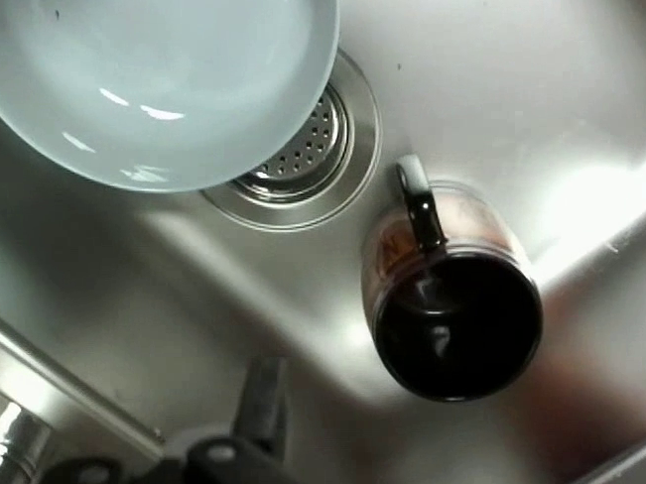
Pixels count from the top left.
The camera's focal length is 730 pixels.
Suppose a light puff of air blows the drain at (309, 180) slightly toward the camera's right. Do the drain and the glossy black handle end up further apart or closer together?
closer together
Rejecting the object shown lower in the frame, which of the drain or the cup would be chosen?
the drain
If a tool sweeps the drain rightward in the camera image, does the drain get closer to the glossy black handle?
yes
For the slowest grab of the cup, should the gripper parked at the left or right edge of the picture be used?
left
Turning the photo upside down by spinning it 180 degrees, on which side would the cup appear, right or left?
left
